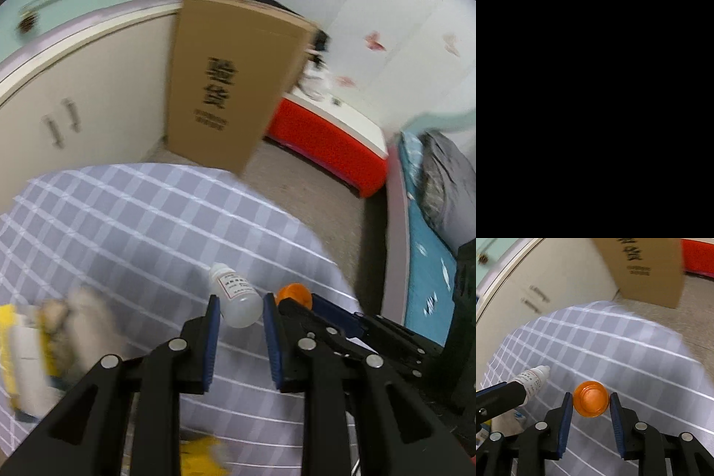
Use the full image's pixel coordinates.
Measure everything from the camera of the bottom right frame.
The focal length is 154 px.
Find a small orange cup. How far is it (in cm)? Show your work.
Location: (591, 398)
Endpoints: (590, 380), (592, 417)
Apparent size = sqrt((592 - 590)^2 + (417 - 380)^2) = 37 px
True size ≈ 3.1 cm
Distance = focal length * true size / apparent size = 154 * 3.1 / 37 = 12.9 cm
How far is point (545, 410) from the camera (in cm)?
21.8
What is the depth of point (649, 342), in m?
0.181
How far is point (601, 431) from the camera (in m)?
0.168
